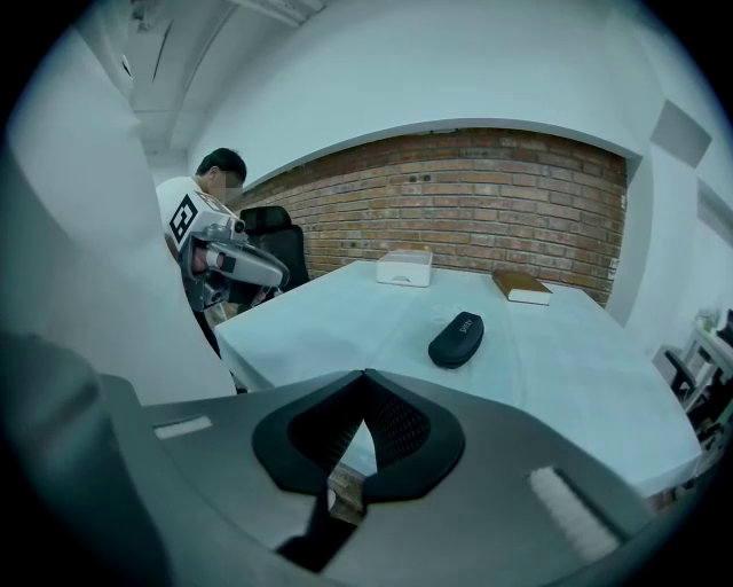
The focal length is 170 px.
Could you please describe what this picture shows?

A gripper faces a pale table with a dark case, a brown book-like object and a whitish box on it, while a person holding a device stands to the left in front of a partly brick wall.

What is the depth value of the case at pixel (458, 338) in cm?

I'd say 27.0 cm.

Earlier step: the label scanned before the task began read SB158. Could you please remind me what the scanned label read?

SB158

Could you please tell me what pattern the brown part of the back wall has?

A brick pattern

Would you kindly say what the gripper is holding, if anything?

The gripper does not appear to be holding anything.

